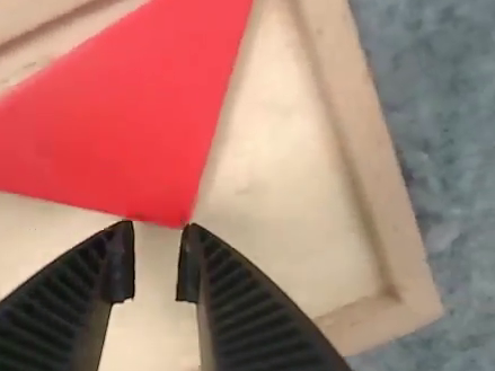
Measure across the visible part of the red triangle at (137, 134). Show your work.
Real size ~ 4.9 cm
Endpoints: (80, 44), (190, 218)
Size in the image = sqrt((190 - 80)**2 + (218 - 44)**2) = 206 px
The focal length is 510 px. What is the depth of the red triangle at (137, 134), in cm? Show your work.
Depth = focal length * real size / size in the image = 510 * 4.9 / 206 = 12.1 cm
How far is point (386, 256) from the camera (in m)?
0.13
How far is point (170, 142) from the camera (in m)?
0.12
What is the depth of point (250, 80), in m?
0.12
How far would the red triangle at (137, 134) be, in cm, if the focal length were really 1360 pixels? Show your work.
Depth = focal length * real size / size in the image = 1360 * 4.9 / 206 = 32.3 cm
